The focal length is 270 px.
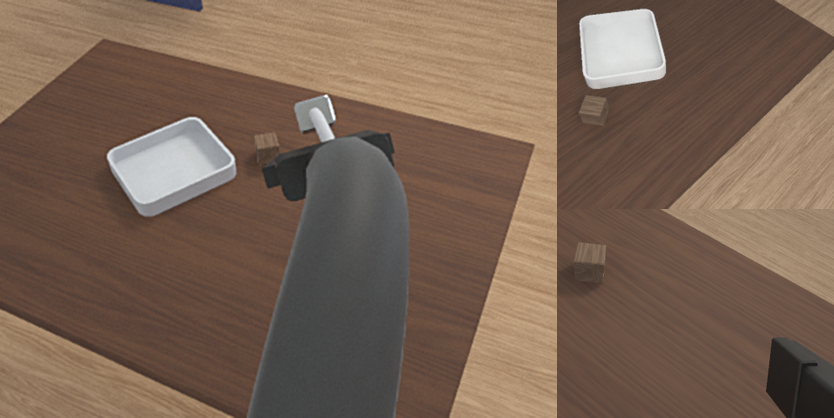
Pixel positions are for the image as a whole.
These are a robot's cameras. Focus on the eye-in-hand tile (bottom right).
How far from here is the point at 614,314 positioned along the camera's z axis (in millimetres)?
350

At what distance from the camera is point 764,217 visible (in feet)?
7.327

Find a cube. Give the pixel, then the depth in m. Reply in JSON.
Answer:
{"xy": [589, 262], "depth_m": 0.337}

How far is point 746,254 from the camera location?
187.7cm

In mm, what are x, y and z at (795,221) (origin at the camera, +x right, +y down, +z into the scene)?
(794, -748, 2323)

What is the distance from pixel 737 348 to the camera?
0.382m

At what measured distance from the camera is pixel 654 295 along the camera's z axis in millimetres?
389

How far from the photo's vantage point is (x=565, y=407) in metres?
0.269

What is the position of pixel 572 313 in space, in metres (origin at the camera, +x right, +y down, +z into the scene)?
(-0.158, 0.001, 0.331)

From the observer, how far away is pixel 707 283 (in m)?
0.437

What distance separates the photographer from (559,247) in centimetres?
38.6
